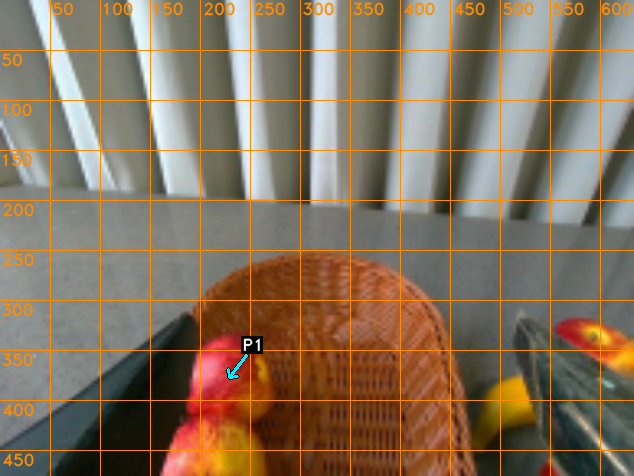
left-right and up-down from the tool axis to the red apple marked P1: left: 70 millimetres, then down: 153 millimetres
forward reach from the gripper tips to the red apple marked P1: 117 millimetres
